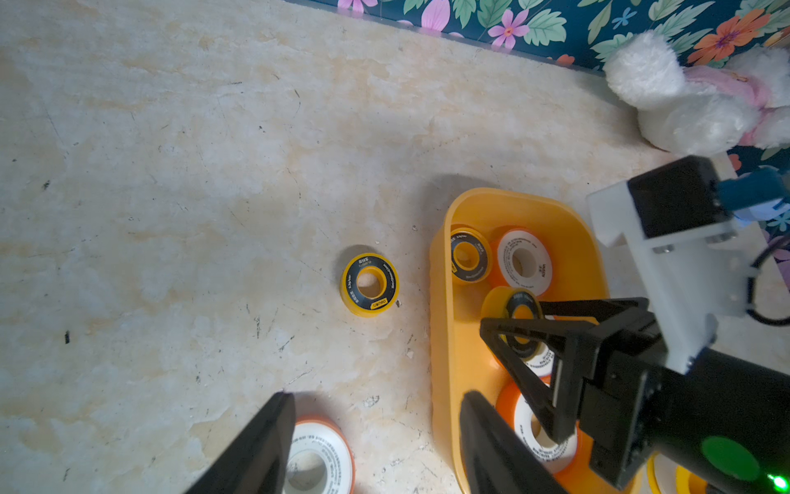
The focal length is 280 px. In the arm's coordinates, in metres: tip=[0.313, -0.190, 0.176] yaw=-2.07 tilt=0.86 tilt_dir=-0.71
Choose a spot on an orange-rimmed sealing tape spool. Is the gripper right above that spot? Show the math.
Orange-rimmed sealing tape spool: pixel (555, 455)
Spot straight below the gripper: (340, 377)
Offset right in the image ≈ 0.187 m
Offset up in the image ≈ -0.060 m
Image right, in the arm's axes = (cos(yaw), sin(yaw)) = (cos(-2.07), sin(-2.07)) = (-0.479, -0.878)
Image up, in the arm's axes = (-sin(yaw), cos(yaw)) = (0.878, -0.479)
Move = offset right × image right + offset up × image up = 0.187 × (-0.479, -0.878) + (-0.060) × (0.878, -0.479) = (-0.142, -0.135) m
New position = tip + move = (0.313, -0.190) + (-0.142, -0.135) = (0.171, -0.325) m
Length of the move = √((-0.142)² + (-0.135)²) = 0.196 m
Lined up (within 0.02 m)? 0.196 ≥ 0.02, so no
